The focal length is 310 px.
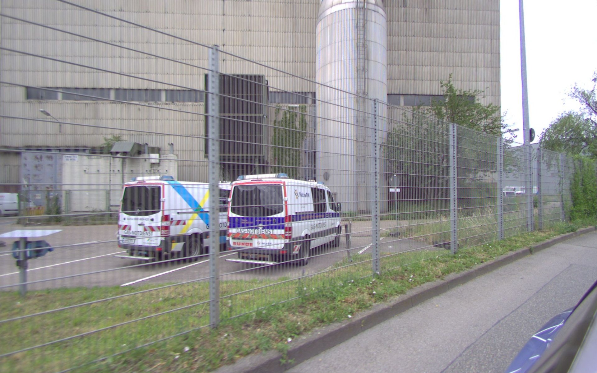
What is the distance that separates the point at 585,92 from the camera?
33.3 meters

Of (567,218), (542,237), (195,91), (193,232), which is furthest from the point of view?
(567,218)

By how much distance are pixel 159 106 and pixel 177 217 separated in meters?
8.75

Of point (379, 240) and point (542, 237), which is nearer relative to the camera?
point (542, 237)

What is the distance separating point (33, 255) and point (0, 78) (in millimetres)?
11761

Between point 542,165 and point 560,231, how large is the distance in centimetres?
198

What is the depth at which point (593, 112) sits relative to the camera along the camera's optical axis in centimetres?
3533

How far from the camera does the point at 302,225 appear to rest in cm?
842

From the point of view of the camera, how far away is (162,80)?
2.49m

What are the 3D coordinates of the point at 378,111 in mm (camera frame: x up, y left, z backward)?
(994, -1206, -4451)

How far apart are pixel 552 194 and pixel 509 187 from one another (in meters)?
3.62

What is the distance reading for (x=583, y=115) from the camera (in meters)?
32.1

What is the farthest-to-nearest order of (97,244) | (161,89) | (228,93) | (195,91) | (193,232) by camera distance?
(97,244)
(193,232)
(228,93)
(195,91)
(161,89)

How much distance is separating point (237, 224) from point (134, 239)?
2.99m

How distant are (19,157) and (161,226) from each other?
32.2 metres

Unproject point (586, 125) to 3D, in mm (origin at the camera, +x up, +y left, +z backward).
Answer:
(5731, -30004, -31754)

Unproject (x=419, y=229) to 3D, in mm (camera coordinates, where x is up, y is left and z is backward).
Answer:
(-2133, -5924, -14611)

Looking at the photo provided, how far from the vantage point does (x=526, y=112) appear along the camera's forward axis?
943cm

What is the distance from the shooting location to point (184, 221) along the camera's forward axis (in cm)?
891

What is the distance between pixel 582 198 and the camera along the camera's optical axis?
1167 cm

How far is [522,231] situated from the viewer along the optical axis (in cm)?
829

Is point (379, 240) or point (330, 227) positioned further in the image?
point (379, 240)

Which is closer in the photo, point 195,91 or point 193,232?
point 195,91
